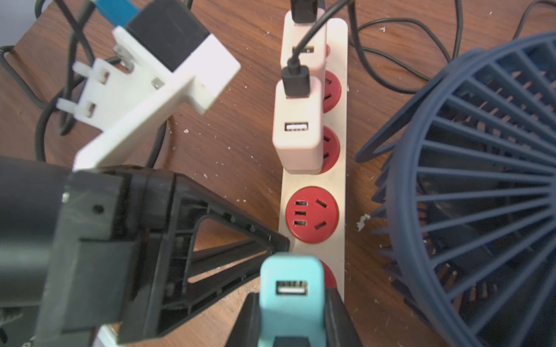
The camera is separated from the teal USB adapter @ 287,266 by 74 millimetres.
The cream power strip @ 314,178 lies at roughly 147 millimetres from the camera.
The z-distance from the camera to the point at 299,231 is 138 millimetres.
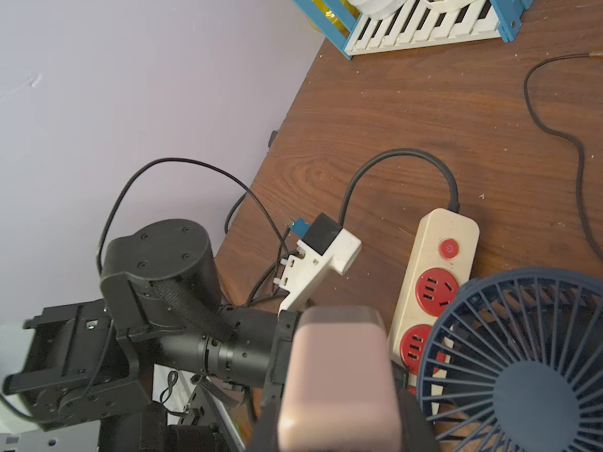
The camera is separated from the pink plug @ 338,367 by 79 millimetres.
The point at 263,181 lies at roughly 641 millimetres from the camera.
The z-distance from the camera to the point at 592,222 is 241 millimetres.
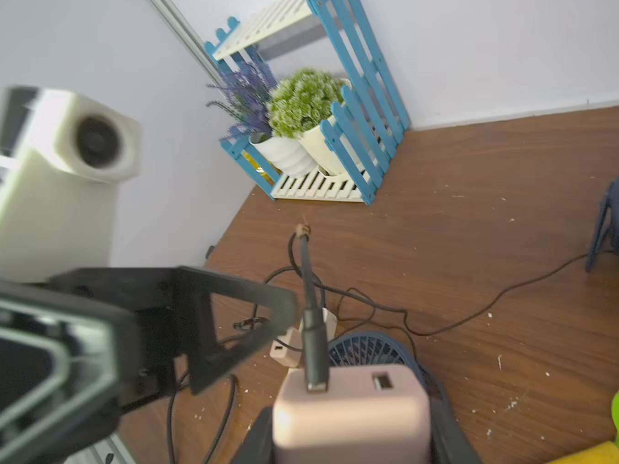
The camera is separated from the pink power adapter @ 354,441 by 70 millimetres.
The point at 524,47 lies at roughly 433 millimetres from the camera.
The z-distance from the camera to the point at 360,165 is 591 millimetres.
